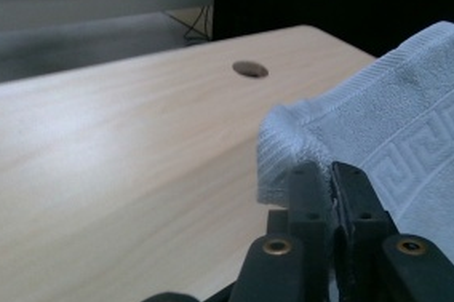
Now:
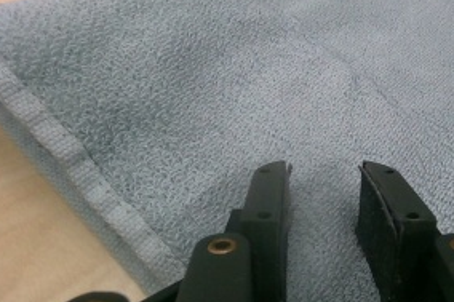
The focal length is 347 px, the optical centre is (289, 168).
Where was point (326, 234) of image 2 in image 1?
out of view
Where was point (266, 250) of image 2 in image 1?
on the gripper
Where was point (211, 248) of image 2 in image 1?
on the gripper
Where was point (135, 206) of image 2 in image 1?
out of view
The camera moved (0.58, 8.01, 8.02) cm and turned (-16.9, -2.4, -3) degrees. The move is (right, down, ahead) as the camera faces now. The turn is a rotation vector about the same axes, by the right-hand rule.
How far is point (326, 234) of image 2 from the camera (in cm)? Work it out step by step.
Match in image 1: out of view, so can't triangulate
Depth by eye ≈ 9.8 cm
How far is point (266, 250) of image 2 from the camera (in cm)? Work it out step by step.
Match in image 1: it moves with the camera, so can't triangulate
Depth by eye ≈ 7.1 cm
